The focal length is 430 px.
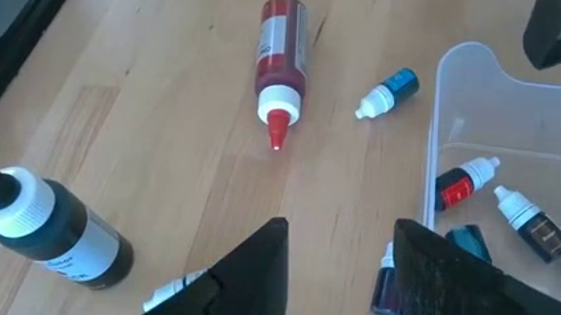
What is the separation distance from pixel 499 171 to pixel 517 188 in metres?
0.015

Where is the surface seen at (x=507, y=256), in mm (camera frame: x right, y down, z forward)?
(130, 56, 237)

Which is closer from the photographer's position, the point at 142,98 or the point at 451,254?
the point at 451,254

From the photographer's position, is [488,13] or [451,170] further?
[488,13]

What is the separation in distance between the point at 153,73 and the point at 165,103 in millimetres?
34

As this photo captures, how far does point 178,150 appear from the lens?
0.979 feet

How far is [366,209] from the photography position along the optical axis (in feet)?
0.857

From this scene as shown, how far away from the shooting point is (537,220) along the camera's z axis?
0.744ft

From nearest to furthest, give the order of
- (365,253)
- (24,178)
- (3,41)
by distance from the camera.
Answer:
(24,178) < (365,253) < (3,41)

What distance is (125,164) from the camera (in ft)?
0.973

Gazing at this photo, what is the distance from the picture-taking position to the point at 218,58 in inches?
13.41

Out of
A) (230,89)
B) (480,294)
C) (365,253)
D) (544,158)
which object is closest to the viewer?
(480,294)

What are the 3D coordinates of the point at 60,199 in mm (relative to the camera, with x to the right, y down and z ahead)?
(-98, 19, 195)

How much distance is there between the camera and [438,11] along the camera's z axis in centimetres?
34.6

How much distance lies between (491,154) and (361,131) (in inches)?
3.36

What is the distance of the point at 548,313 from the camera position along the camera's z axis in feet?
0.201

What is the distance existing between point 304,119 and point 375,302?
0.135 meters

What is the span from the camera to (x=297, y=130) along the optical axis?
11.71 inches

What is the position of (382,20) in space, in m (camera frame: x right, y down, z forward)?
(0.082, -0.109, 0.346)

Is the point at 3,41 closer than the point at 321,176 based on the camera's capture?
No

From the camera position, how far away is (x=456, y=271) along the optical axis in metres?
0.076

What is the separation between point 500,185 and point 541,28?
9.6 cm

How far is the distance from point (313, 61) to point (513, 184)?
16.5 cm
